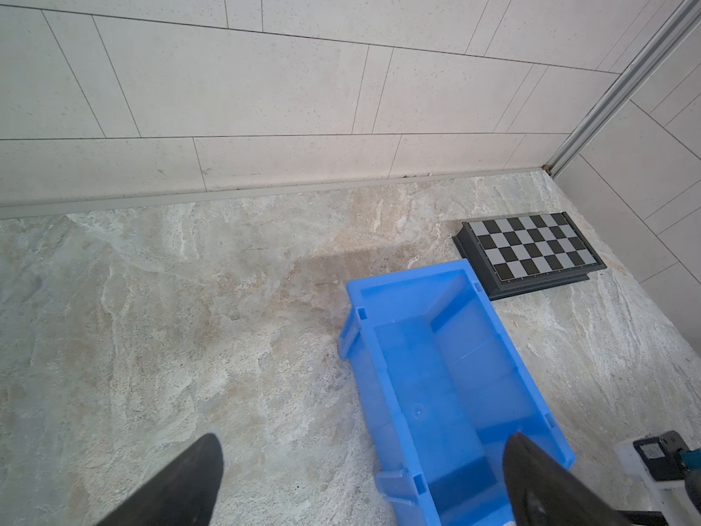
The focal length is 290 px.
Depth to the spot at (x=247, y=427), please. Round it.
31 centimeters
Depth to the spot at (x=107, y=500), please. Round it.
27 centimeters
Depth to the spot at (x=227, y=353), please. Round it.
35 centimeters
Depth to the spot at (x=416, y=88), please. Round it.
46 centimeters
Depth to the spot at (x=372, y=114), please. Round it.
47 centimeters
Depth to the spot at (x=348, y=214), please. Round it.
49 centimeters
